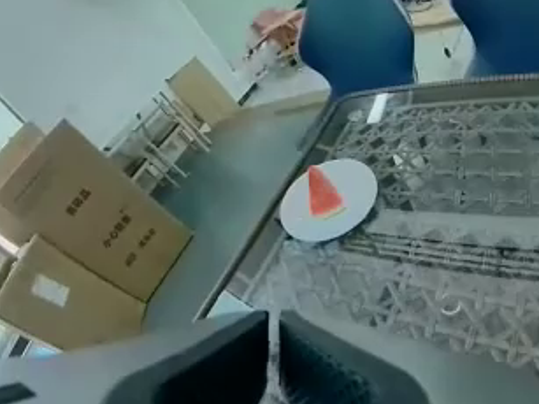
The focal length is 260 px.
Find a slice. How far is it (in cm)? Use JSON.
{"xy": [325, 201], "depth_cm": 37.4}
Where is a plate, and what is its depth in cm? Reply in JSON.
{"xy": [357, 185], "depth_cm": 38.1}
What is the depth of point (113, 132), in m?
2.645
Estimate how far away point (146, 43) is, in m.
2.833
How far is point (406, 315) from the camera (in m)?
0.245
